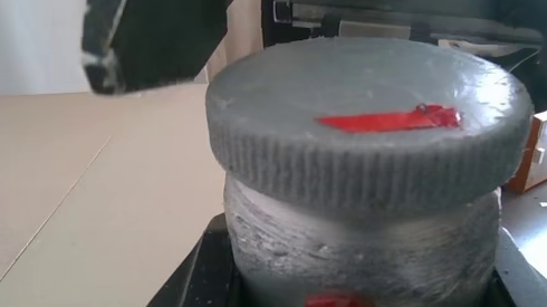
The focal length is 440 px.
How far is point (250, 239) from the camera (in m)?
0.064
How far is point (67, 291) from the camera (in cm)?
31.5
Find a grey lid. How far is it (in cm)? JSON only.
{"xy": [399, 166], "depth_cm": 5.2}
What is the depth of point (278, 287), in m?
0.064
